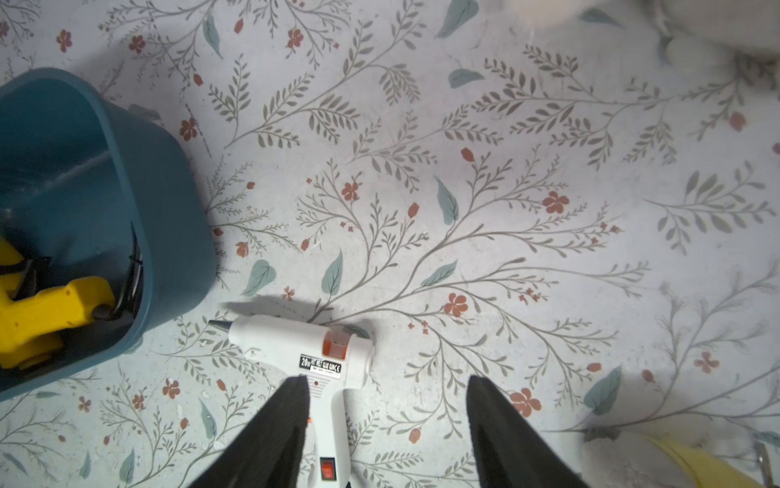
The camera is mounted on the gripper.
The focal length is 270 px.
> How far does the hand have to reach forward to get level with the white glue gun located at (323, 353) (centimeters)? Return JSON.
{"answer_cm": 7.1}
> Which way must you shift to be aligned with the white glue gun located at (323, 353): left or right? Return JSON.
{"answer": "left"}
